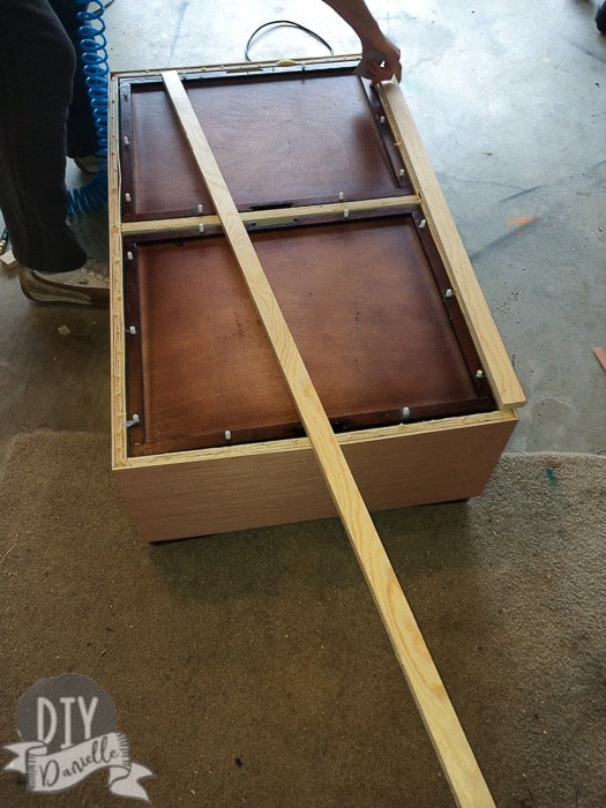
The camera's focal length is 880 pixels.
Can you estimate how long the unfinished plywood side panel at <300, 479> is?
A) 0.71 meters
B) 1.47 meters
A

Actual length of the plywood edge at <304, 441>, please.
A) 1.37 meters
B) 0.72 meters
B

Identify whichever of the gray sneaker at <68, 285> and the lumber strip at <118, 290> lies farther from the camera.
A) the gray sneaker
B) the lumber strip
A

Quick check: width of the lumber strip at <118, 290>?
0.02 meters

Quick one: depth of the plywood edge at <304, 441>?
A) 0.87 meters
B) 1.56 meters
B

